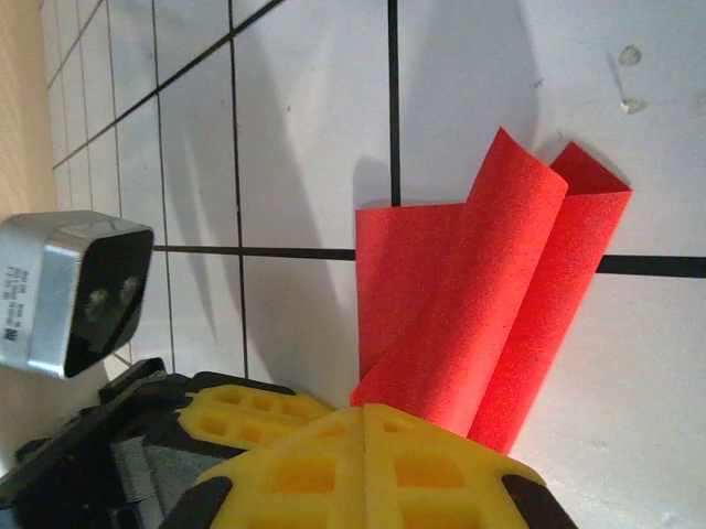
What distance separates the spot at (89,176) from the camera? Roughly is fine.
I'd estimate 42 cm.

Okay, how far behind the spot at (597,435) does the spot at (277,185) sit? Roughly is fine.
Depth difference is 9 cm.

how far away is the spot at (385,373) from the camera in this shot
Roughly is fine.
Roughly 14 cm from the viewpoint.

